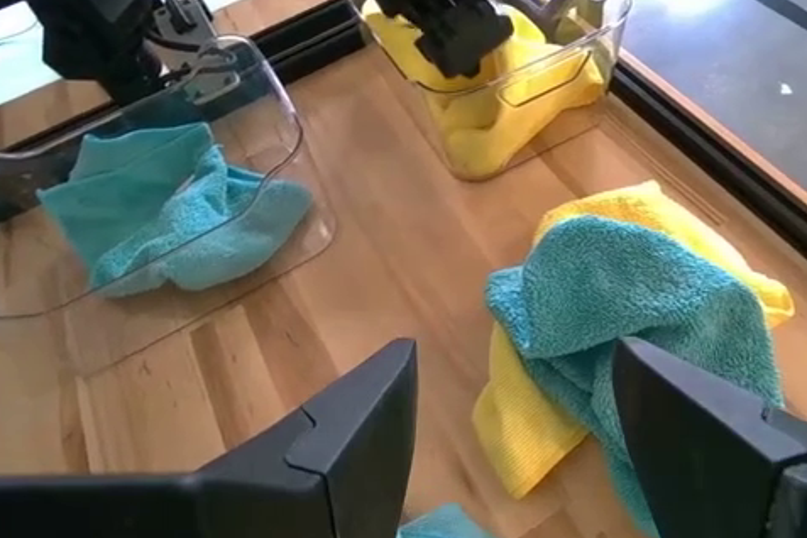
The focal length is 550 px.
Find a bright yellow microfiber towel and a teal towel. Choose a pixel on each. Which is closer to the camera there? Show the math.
Bright yellow microfiber towel: pixel (527, 432), depth ≈ 32.3 cm
Teal towel: pixel (166, 215), depth ≈ 41.0 cm
Depths: 32.3 < 41.0
Closer: bright yellow microfiber towel
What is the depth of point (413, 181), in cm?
46.8
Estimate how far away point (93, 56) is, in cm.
45.1
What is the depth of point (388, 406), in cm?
7.9
